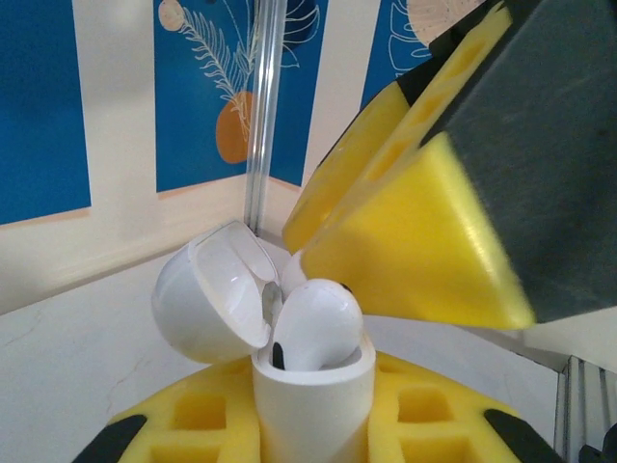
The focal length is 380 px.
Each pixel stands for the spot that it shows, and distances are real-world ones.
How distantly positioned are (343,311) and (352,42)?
0.771 meters

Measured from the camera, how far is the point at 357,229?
64 millimetres

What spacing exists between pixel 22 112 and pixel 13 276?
0.788 ft

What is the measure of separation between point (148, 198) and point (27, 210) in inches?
7.91

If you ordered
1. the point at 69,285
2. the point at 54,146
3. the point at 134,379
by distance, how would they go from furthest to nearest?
1. the point at 69,285
2. the point at 54,146
3. the point at 134,379

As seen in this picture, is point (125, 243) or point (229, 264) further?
point (125, 243)

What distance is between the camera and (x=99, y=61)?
55.9 centimetres

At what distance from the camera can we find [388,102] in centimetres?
11.6

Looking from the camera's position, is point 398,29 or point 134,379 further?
point 398,29

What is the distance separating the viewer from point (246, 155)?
904 mm

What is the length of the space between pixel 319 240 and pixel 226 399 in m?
0.033

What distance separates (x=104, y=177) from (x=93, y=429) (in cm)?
39.1

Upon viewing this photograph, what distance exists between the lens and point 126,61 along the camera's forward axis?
59.1 centimetres

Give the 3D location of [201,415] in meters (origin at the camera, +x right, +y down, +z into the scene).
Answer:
(-0.020, 0.034, 0.069)

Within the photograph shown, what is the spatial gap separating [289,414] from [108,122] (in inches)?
26.01

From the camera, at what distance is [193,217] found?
0.825m

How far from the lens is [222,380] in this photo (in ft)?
0.235

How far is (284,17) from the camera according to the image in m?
0.792

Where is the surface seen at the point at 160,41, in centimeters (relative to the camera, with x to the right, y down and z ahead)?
(-24.8, -31.5, 62.7)

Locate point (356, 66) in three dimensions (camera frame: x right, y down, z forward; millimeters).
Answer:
(92, -323, 739)

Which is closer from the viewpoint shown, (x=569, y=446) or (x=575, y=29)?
(x=575, y=29)

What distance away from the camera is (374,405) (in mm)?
63

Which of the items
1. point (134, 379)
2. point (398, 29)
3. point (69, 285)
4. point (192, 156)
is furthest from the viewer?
point (192, 156)
